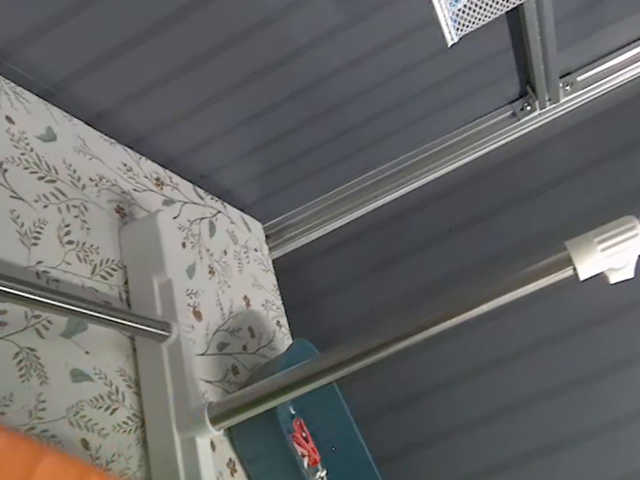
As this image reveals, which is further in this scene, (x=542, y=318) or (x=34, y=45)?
(x=542, y=318)

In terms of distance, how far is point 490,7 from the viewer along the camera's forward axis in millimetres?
425

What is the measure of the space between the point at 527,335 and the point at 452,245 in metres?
0.152

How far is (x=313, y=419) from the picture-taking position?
2.412ft

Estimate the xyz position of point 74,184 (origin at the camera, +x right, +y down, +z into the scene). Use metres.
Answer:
(-0.212, -0.046, 0.555)

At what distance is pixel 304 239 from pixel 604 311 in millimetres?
424

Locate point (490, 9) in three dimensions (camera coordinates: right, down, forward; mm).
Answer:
(126, -158, 428)

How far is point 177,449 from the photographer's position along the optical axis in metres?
0.490

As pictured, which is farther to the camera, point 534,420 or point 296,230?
point 296,230

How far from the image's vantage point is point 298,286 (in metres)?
0.909

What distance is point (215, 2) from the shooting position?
53.0 centimetres

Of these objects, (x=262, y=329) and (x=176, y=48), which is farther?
(x=262, y=329)

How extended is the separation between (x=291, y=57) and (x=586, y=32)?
0.370 metres

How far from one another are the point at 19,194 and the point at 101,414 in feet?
0.562

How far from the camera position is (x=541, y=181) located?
2.588 ft

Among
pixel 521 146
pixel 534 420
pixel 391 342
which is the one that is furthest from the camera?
pixel 521 146

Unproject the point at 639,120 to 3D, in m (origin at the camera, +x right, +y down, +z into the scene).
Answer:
(0.421, -0.147, 0.753)

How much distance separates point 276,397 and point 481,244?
430mm

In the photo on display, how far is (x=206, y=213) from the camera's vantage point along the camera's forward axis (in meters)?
0.753

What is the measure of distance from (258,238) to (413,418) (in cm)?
31.3

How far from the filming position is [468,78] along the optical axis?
0.735m

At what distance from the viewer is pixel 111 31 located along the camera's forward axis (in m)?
0.531

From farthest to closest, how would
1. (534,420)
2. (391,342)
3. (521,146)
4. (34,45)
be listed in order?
(521,146), (534,420), (34,45), (391,342)
